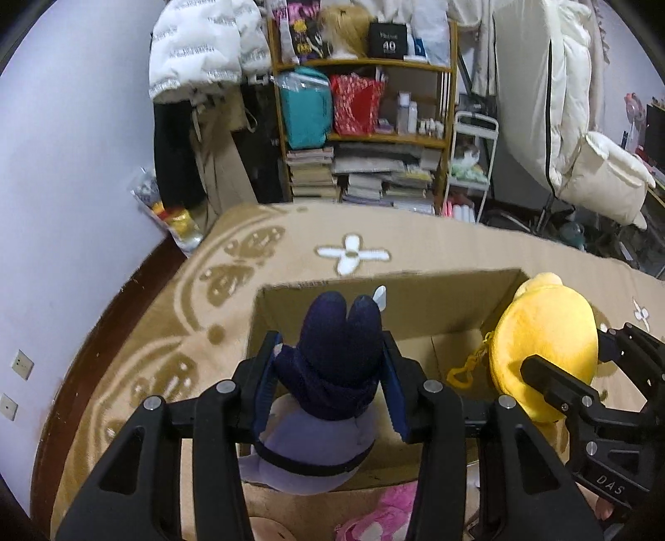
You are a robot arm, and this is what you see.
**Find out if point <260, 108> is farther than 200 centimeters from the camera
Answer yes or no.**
no

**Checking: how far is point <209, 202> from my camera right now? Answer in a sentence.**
It's roughly 99.0 centimeters from the lens.

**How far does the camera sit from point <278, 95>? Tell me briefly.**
Roughly 80.0 centimeters.

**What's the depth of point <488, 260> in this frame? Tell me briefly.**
37.7 centimeters from the camera.

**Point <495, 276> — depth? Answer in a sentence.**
I'd estimate 20.0 centimeters.

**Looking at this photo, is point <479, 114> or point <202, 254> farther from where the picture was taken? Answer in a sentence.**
The farther one is point <479, 114>.

